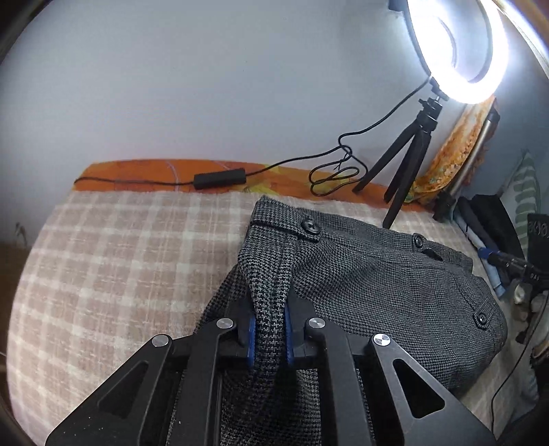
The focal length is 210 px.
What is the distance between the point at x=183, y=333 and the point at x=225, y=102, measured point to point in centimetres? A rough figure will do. Around 24 centimeters.
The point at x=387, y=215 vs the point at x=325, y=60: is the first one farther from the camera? Yes.
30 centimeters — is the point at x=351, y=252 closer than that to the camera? Yes.
